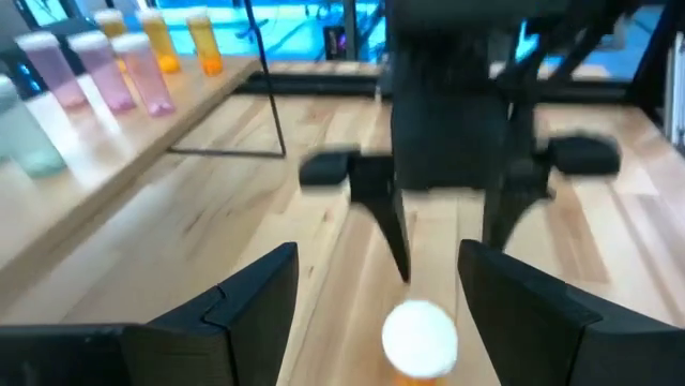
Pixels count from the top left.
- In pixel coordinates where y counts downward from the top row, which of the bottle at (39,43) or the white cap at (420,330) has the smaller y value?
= the bottle
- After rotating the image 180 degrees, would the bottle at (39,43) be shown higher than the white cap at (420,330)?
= no
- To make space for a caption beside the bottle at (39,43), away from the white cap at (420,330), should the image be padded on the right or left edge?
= left
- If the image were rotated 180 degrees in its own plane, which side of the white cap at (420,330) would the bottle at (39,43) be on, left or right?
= right
